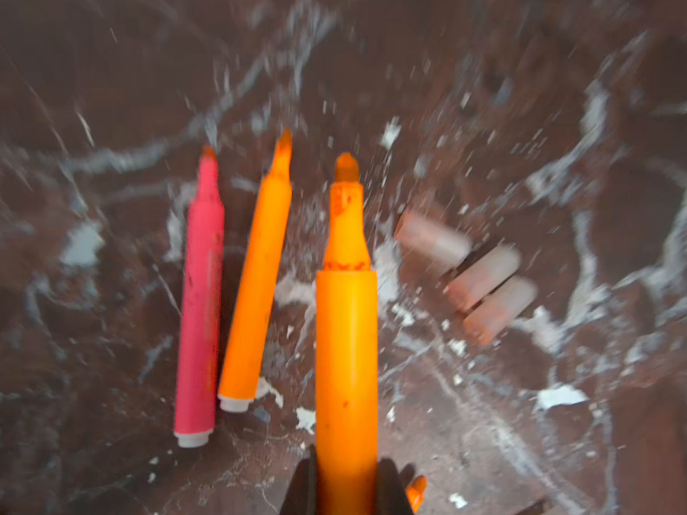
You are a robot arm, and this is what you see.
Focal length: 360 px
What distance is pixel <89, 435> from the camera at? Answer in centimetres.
15.2
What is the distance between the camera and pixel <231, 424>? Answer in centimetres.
16.2
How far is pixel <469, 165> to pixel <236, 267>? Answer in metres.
0.136
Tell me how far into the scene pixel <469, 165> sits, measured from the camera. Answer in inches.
8.1
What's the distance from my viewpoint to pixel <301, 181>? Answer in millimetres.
189
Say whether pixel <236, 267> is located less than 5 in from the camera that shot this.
No
